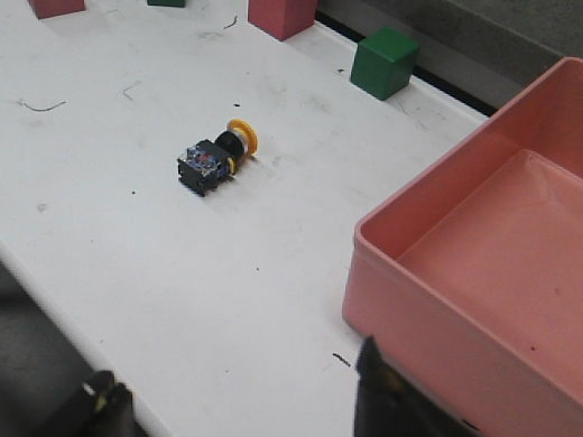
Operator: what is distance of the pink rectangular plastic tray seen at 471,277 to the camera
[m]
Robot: 0.459 m, roughly.
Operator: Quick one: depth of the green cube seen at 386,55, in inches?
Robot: Approximately 22.5 in.
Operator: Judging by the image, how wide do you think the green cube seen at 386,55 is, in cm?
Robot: Looks like 6.2 cm.
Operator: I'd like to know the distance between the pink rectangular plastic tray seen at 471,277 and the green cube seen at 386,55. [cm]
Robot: That's roughly 25.3 cm.
